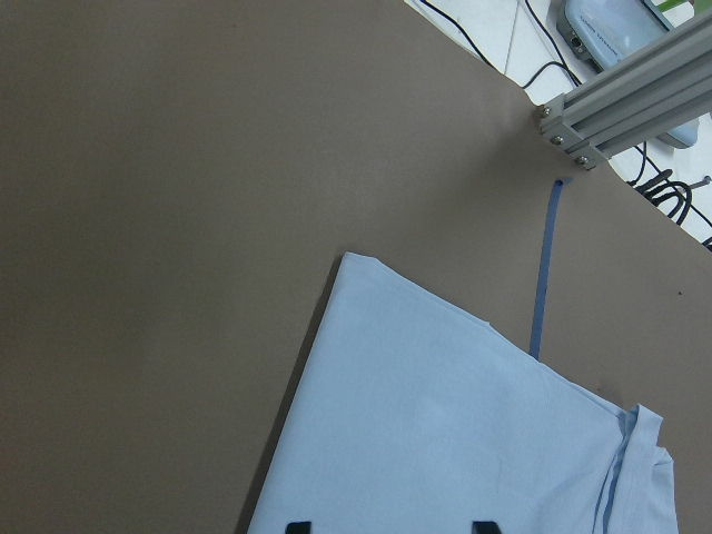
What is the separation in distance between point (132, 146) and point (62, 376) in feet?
0.375

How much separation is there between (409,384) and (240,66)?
21.2 cm

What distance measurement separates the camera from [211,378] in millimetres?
250

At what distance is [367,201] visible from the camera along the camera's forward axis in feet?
1.071

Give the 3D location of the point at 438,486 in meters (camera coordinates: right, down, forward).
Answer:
(0.048, 0.126, 0.302)

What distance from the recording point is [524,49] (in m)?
0.651

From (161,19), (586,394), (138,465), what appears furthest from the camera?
(586,394)

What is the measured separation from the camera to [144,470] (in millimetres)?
225

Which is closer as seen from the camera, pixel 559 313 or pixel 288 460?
pixel 288 460

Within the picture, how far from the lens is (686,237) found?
53.8 centimetres

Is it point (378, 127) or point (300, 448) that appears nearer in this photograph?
point (300, 448)

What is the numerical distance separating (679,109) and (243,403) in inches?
14.40

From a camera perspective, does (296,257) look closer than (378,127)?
Yes

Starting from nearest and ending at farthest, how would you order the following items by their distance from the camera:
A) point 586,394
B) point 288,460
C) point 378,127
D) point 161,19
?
point 288,460 < point 161,19 < point 378,127 < point 586,394

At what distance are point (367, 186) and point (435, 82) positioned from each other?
11.7 cm

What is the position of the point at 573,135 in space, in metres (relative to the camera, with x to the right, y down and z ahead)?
(0.178, -0.111, 0.424)

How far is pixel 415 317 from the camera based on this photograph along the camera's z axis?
323 mm

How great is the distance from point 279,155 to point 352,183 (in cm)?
4.9

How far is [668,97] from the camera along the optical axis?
371 mm

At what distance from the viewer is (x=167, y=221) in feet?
0.843

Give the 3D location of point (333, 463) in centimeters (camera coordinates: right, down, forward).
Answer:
(-1.2, 10.1, 27.1)

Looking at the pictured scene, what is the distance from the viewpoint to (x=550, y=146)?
443mm

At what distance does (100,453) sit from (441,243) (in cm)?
23.3
